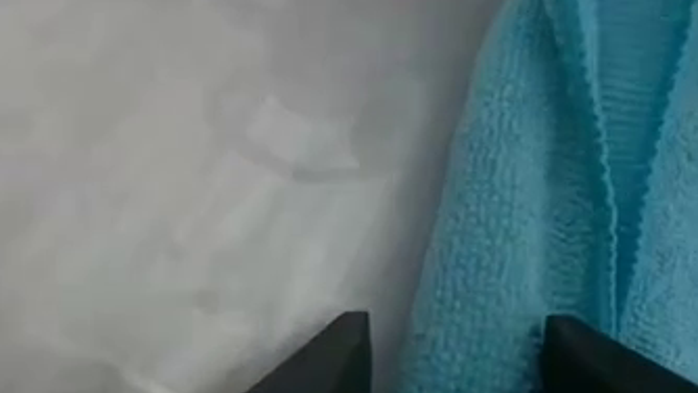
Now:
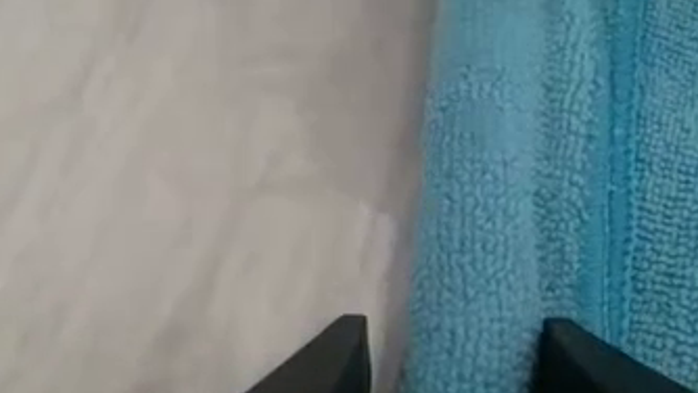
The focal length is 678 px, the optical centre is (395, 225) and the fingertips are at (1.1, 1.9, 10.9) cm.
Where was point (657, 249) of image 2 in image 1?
[636, 314]
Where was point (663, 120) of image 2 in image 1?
[652, 202]
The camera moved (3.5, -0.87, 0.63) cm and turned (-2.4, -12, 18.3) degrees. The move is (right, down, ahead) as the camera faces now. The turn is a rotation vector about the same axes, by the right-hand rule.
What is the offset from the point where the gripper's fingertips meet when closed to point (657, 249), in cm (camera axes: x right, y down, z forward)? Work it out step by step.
In image 1: (636, 314)
Lens distortion: small
With the camera's turn undone = (636, 314) rotated by (2.4, 12, -18.3) degrees = (822, 181)
Shift in x = 822 - 657 = 165 px
Pixels from centre = 822 - 395 = 427 px
Depth = (focal length · move right - pixels from centre · move ahead) / shift = (678 · 3.5 - 427 · 0.63) / 165 = (2373 - 269.01) / 165 = 2103.99 / 165 = 12.8 cm
Right of the camera = (x - centre x) · depth / focal length = (657 - 395) · 12.8 / 678 = 4.9 cm
Down from the camera = (y - centre y) · depth / focal length = (249 - 225) · 12.8 / 678 = 0.5 cm
From the fingertips = (right, down, depth) - fingertips = (4.9, 0.5, 12.8) - (1.1, 1.9, 10.9) = (3.8, -1.4, 1.9) cm
Is that point where the fingertips would close? no
